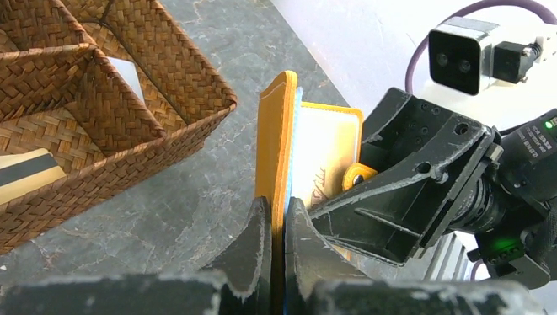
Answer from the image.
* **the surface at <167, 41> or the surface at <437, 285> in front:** the surface at <437, 285>
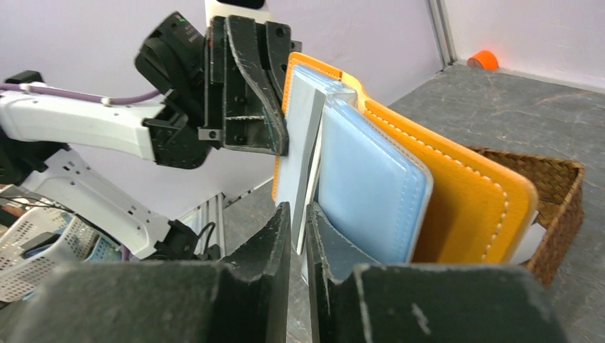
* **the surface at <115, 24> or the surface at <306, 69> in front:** the surface at <306, 69>
